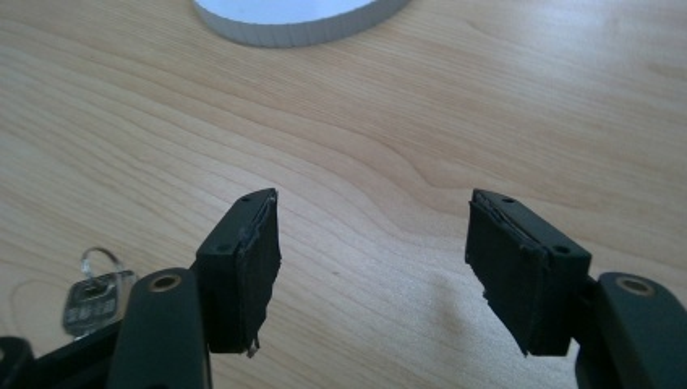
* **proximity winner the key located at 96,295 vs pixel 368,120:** The key located at 96,295
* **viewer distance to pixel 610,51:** 18 cm
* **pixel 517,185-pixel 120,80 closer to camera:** Pixel 517,185
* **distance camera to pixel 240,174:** 17 cm
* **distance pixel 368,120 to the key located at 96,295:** 14 cm
